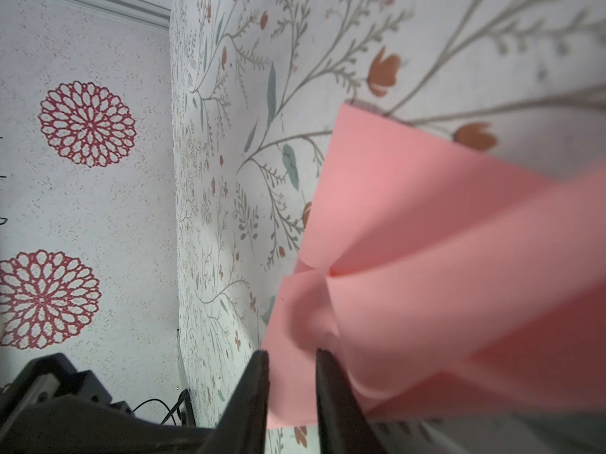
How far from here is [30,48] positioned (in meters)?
0.47

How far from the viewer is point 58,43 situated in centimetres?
49.3

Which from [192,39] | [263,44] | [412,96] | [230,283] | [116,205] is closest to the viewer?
[412,96]

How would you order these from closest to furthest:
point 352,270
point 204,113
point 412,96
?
point 412,96 → point 352,270 → point 204,113

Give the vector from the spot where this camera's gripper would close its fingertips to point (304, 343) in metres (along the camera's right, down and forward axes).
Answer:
(0.005, -0.002, 0.013)

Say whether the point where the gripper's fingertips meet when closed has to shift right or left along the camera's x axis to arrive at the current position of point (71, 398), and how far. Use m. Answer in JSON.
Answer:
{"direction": "left", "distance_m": 0.096}

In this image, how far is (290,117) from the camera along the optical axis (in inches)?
4.45

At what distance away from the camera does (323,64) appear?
9.1 centimetres

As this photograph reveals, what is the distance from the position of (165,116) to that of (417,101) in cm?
69.5

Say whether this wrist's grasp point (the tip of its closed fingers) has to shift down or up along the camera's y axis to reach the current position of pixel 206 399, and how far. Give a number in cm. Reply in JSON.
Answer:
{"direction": "down", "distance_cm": 16.5}

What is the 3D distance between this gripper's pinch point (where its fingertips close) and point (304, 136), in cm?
8.4

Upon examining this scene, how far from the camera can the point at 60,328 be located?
560mm

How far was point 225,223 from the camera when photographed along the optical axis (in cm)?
21.7

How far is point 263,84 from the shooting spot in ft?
0.44

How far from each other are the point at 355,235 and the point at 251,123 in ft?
0.35

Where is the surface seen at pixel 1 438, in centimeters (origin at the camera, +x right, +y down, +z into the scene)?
(-12.0, 7.9, 9.8)

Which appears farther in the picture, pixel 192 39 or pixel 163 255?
pixel 163 255

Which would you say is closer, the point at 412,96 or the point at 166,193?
the point at 412,96

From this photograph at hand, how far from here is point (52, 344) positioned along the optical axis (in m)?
0.56

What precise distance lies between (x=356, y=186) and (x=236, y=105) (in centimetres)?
13.5

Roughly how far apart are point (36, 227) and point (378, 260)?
2.403 ft

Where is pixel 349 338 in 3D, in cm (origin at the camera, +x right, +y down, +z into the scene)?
(1.5, 3.4, 8.4)

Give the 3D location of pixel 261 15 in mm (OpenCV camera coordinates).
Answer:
(-23, -107, 133)

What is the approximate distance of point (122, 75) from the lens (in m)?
0.56

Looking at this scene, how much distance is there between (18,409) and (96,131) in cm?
61.2

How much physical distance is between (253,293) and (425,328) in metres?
0.12

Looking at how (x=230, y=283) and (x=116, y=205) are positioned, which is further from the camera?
(x=116, y=205)
